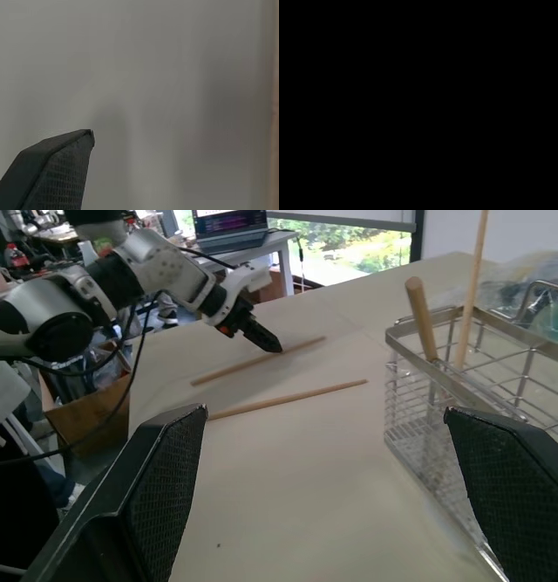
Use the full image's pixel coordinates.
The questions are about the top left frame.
Determine whether the spot at pixel (13, 183) is positioned farther from the camera than the spot at pixel (154, 185). (Y/N)
N
Looking at this photo, would you say the spot at pixel (241, 61) is nearer to the camera than the spot at pixel (46, 143)? (Y/N)
N
Please tell me whether the spot at pixel (174, 50) or the spot at pixel (61, 143) is farther from the camera.
spot at pixel (174, 50)
please estimate depth for the spot at pixel (232, 89)
Report lengths in centimeters. No need to be exact. Just the number.
12
Work out how far the spot at pixel (46, 143) is from the spot at pixel (232, 89). Report lengths in centimeters. No need to be exact. Just the number.
6
